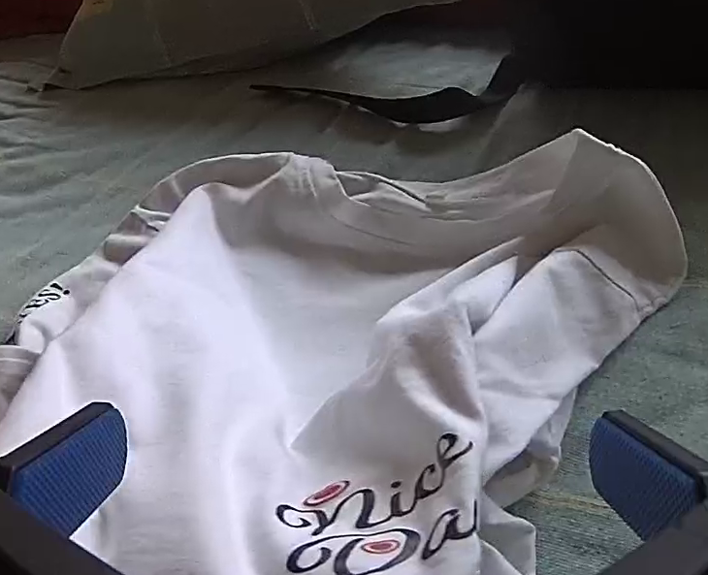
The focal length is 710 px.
### Locate the white t-shirt with one point. (Use NOT_FOUND if it's out of view.)
x=309, y=348

### Are the camera and the spot at x=141, y=120 more than 30 cm apart?
yes

### Checking: how far is the spot at x=546, y=407 from my camera right now? Roughly is fine. Tell me briefly.
Somewhere near 26 cm.

